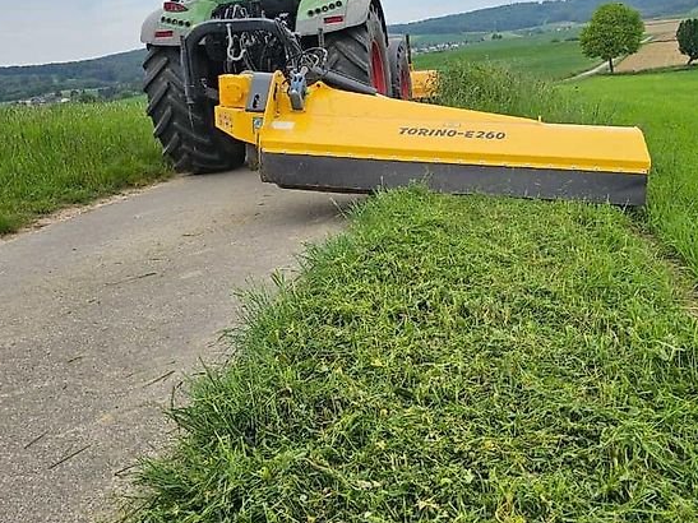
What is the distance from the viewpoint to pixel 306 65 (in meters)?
4.81

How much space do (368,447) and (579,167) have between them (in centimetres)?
271

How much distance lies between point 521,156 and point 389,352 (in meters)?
2.19

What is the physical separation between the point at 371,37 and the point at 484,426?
487 centimetres

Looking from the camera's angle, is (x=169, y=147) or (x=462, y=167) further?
(x=169, y=147)

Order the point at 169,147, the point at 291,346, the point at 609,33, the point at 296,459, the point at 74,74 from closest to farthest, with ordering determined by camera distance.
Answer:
the point at 296,459
the point at 291,346
the point at 169,147
the point at 74,74
the point at 609,33

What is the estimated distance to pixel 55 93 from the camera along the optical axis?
13.3 metres

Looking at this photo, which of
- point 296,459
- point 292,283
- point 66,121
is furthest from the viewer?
point 66,121

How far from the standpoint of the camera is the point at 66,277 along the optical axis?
3993mm

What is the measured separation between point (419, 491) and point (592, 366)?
787 millimetres

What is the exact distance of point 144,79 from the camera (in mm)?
6320

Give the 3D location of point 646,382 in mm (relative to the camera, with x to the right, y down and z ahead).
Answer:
(841, 342, 2076)

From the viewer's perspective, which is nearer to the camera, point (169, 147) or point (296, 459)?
point (296, 459)

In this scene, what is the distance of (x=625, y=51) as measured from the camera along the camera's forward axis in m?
44.8

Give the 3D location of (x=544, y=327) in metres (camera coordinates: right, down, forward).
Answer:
(0.64, 0.21, 2.42)

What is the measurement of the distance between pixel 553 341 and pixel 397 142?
87.5 inches

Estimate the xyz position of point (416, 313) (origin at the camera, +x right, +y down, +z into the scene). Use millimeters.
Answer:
(231, 175, 2545)

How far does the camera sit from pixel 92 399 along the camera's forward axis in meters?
2.55

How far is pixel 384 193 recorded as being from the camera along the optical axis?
4.20 metres

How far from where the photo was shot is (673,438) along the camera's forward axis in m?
1.82

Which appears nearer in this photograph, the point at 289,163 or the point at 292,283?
the point at 292,283

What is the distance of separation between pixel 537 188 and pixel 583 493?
2.66m

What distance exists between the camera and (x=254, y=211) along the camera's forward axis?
511 centimetres
